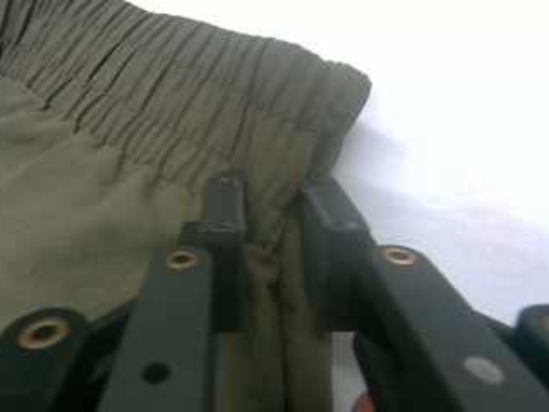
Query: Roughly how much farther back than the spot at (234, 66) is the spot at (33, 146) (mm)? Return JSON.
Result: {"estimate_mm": 28}
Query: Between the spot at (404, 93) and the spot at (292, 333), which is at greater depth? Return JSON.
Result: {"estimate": "spot at (404, 93)"}
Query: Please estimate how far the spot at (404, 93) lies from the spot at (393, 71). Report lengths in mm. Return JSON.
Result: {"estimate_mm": 11}
